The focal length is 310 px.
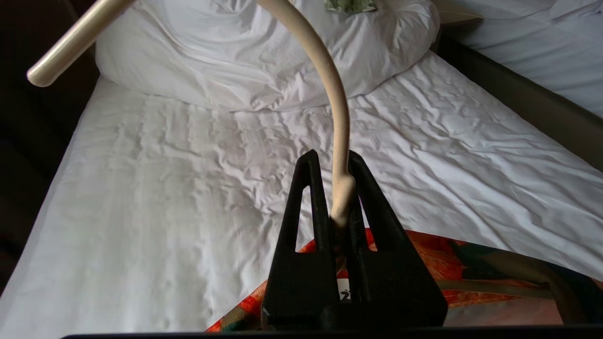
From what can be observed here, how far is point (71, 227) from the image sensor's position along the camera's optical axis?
0.60 meters

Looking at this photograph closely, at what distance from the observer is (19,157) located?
136.6 centimetres

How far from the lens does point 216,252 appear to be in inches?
21.53

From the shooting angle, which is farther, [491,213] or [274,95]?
[274,95]

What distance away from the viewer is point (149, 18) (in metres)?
0.88

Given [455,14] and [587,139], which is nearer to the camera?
[587,139]

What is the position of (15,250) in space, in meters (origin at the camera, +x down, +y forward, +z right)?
(0.298, 1.156, -1.084)

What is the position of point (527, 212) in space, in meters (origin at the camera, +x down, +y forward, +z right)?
(0.073, 0.545, 0.411)

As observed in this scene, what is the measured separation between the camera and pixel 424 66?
949mm

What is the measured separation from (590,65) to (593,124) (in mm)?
220

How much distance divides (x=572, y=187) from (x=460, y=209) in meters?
0.22

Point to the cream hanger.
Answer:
(336,108)

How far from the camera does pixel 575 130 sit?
1227mm

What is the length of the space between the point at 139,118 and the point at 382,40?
716 mm

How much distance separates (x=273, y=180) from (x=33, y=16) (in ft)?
5.51

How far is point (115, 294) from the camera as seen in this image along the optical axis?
502 millimetres

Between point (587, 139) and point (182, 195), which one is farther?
point (587, 139)

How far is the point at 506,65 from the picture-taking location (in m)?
1.44
